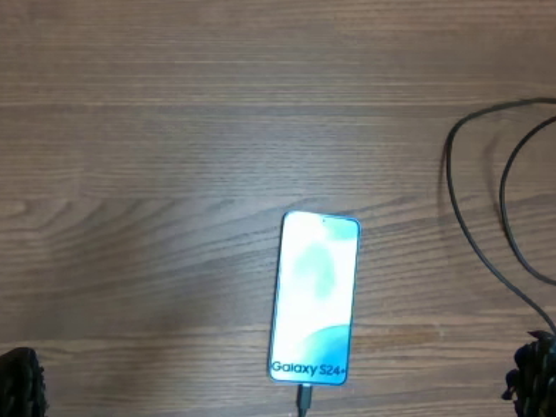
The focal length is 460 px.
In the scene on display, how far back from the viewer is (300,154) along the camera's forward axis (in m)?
0.462

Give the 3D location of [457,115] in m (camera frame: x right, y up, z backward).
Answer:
(0.191, 0.099, -0.498)

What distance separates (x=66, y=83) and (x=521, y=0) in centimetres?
50.0

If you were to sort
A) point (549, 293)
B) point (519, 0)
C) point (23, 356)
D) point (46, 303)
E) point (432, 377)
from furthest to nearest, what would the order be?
point (519, 0), point (549, 293), point (432, 377), point (46, 303), point (23, 356)

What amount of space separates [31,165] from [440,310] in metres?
0.417

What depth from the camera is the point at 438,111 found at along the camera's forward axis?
49.5cm

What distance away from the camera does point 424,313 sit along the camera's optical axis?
46.7 cm

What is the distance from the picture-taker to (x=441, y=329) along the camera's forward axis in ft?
1.537

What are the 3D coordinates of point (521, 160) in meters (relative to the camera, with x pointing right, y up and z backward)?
(0.264, 0.052, -0.506)

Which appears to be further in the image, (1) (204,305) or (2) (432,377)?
(2) (432,377)

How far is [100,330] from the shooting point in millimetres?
409

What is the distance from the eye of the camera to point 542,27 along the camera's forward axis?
0.530 metres

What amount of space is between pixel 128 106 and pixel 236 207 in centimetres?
14.0

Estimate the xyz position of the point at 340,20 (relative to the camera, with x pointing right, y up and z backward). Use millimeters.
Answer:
(65, 197, -486)

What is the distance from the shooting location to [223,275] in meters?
0.435

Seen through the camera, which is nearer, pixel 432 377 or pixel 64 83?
pixel 64 83

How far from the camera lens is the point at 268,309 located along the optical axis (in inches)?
17.27

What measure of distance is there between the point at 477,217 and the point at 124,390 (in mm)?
387

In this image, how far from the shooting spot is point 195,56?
453mm

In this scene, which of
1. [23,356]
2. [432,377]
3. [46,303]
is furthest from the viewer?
[432,377]

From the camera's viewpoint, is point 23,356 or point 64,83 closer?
point 23,356

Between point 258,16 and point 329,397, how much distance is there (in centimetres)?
38.3

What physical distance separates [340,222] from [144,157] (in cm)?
19.7
